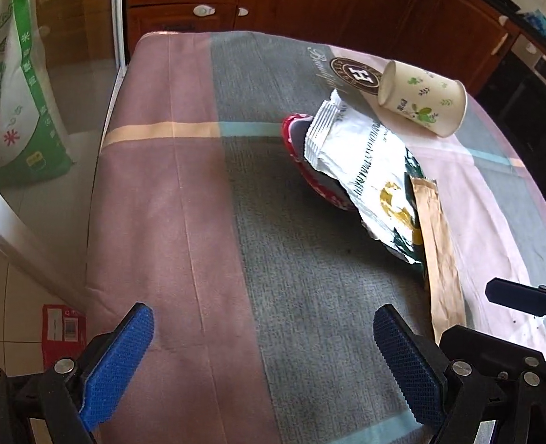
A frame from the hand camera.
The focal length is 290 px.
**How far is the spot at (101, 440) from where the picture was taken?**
roughly 8.3 centimetres

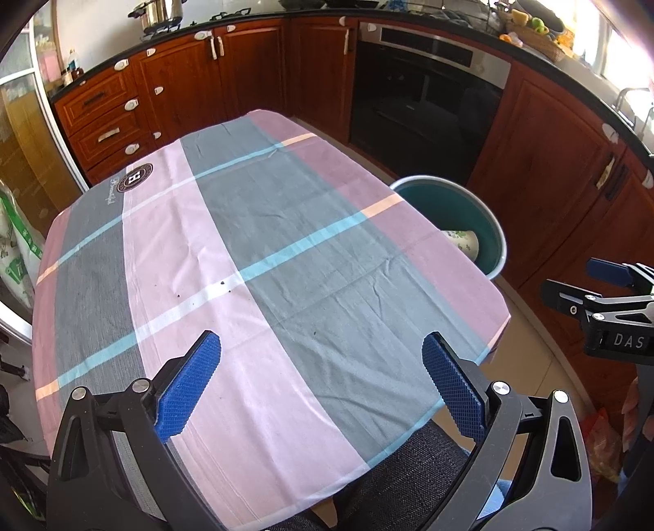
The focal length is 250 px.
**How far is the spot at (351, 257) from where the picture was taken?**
roughly 25.5 centimetres

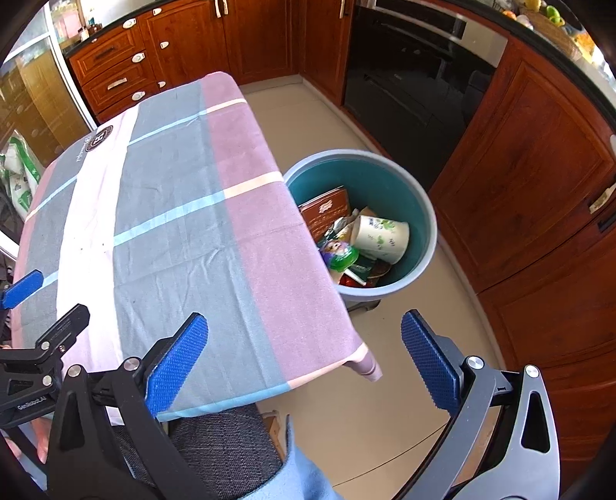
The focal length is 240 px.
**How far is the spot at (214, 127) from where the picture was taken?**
roughly 30.7 centimetres

